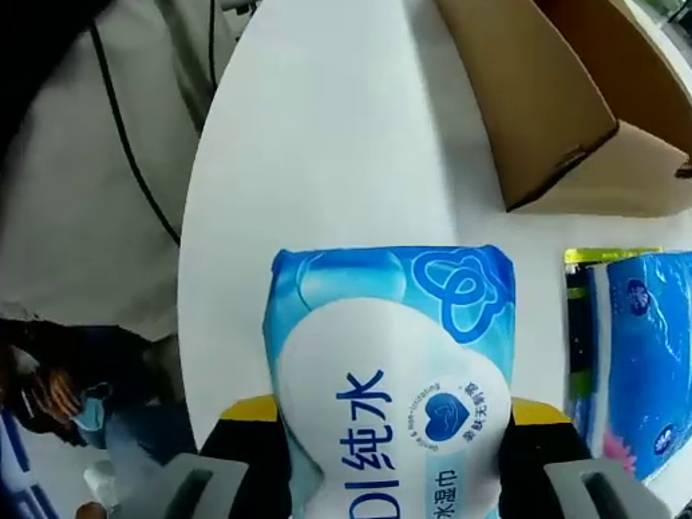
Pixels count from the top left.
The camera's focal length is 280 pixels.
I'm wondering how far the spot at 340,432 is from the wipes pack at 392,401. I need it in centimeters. The 3D distance between the wipes pack at 392,401 and the spot at 340,432 comes to 1.9 cm.
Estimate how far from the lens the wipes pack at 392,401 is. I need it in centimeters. The distance between the camera and the wipes pack at 392,401 comes out to 7.3 cm.
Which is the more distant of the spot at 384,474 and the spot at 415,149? As for the spot at 384,474 and the spot at 415,149, the farther away is the spot at 415,149.
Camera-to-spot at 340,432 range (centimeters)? The spot at 340,432 lies at roughly 7.2 cm from the camera.
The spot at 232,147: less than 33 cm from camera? yes
